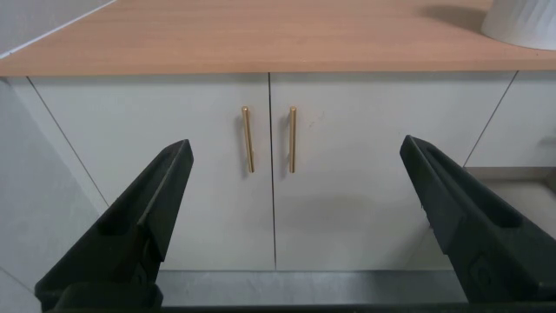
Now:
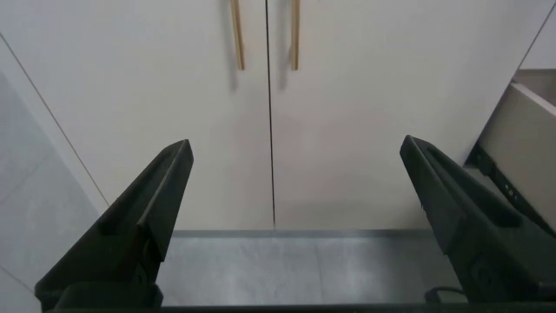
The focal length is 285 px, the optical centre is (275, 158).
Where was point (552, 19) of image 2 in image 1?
[483, 138]
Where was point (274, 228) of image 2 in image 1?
[274, 267]
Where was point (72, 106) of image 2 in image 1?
[116, 188]
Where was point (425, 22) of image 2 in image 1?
[390, 140]
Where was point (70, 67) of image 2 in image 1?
[118, 165]
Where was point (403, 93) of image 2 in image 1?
[377, 181]
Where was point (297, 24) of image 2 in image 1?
[294, 147]
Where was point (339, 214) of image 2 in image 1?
[329, 257]
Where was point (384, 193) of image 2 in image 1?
[366, 243]
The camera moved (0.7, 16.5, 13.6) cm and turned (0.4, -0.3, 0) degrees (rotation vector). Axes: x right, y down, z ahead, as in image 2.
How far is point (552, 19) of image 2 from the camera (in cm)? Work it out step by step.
Same point in image 1: (483, 138)
Lens distortion: small
Without the rotation = (483, 138) rotated by (-0.4, 0.3, 0) degrees = (485, 140)
Shift in y = 140 - 19 = 121 px
Pixels from centre = 140 - 158 = -18 px
Depth = (focal length · move down - pixels from centre · move ahead) / shift = (285 · 16.5 - (-18) · 13.6) / 121 = (4702.5 - (-244.8)) / 121 = 4947.3 / 121 = 40.9 cm
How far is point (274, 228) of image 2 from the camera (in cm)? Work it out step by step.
Same point in image 1: (274, 267)
Lens distortion: small
Without the rotation = (274, 267) rotated by (-0.4, 0.3, 0) degrees = (275, 269)
Shift in y = 269 - 228 = 41 px
Pixels from centre = 269 - 158 = 111 px
Depth = (focal length · move down - pixels from centre · move ahead) / shift = (285 · 16.5 - 111 · 13.6) / 41 = (4702.5 - 1509.6) / 41 = 3192.9 / 41 = 77.9 cm
